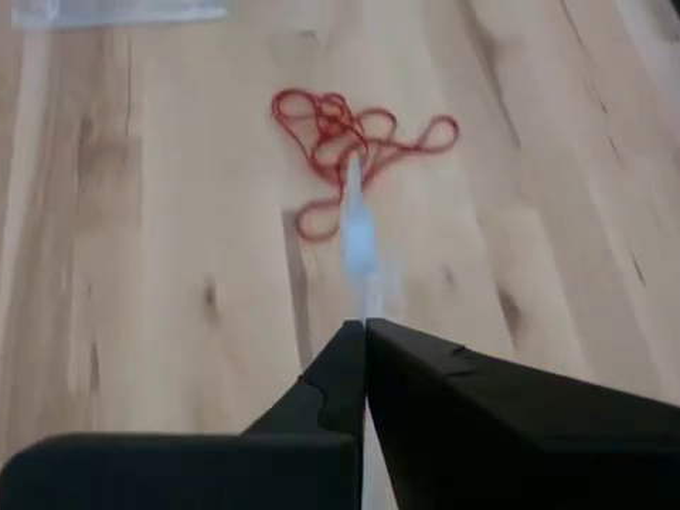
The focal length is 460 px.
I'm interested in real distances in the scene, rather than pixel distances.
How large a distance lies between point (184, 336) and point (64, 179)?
139mm

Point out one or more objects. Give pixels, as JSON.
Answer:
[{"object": "red rubber bands", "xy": [356, 139]}]

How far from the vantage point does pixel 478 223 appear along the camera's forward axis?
31.6cm

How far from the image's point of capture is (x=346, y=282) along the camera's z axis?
0.291 m

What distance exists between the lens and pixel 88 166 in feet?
0.994

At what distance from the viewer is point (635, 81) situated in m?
0.376

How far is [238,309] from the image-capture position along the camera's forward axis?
0.913 ft

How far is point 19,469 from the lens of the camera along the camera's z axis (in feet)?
0.116

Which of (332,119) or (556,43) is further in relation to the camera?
(556,43)

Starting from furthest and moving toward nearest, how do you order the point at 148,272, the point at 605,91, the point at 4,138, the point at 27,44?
1. the point at 605,91
2. the point at 27,44
3. the point at 4,138
4. the point at 148,272

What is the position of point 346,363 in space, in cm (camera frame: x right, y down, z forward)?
(0.1, 1.9, 8.0)

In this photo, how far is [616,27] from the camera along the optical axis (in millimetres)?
395

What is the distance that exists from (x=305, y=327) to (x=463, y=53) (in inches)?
10.00

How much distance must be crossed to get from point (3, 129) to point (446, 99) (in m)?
0.319

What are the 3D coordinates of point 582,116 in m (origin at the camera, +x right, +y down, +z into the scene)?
(0.185, -0.105, 0.357)

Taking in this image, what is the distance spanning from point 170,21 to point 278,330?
0.260 metres

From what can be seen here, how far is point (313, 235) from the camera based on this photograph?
0.987 feet

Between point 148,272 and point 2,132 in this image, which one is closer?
point 148,272
